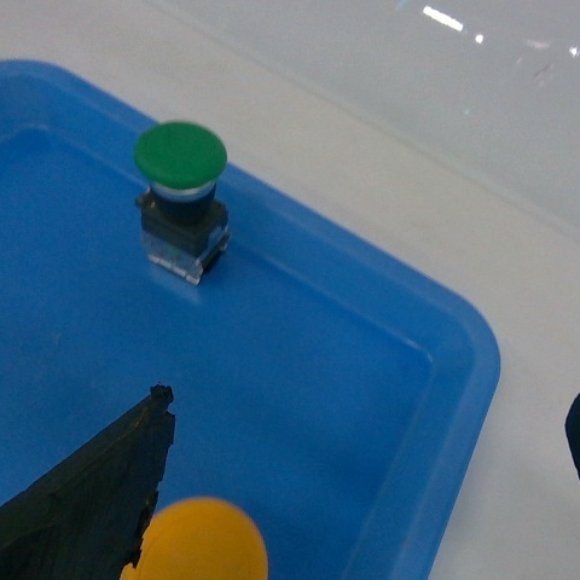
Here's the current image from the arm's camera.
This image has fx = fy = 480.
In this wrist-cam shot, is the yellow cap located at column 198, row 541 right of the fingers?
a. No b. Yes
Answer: a
